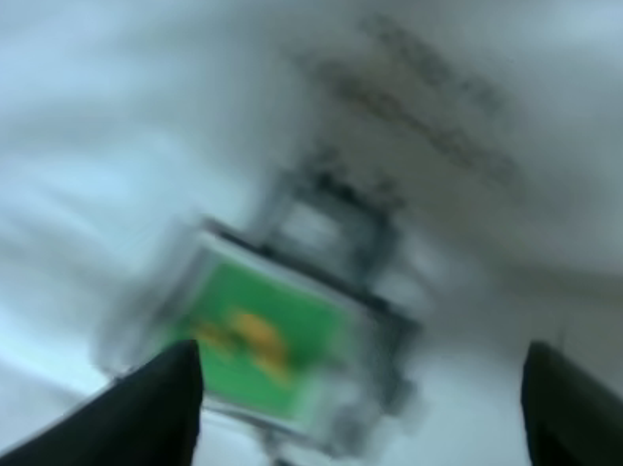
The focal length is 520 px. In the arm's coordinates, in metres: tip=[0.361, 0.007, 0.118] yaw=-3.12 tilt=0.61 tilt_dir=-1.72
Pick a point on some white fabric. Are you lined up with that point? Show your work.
White fabric: pixel (105, 49)
Going straight down, the gripper lands at: (328, 323)
Offset right in the picture: about -0.100 m
Offset up in the picture: about 0.117 m
Picture right, in the arm's axes = (cos(yaw), sin(yaw)) = (cos(-3.12), sin(-3.12)) = (-1.000, -0.022)
Picture up, in the arm's axes = (-sin(yaw), cos(yaw)) = (0.022, -1.000)
Move = offset right * picture right + offset up * picture up = -0.100 * (-1.000, -0.022) + 0.117 * (0.022, -1.000) = (0.103, -0.115) m
Goal = tip + move = (0.361, 0.007) + (0.103, -0.115) = (0.464, -0.108) m
Length of the move = sqrt(0.103^2 + (-0.115)^2) = 0.154 m
Lined up (within 0.02 m)? 0.154 >= 0.02, so no
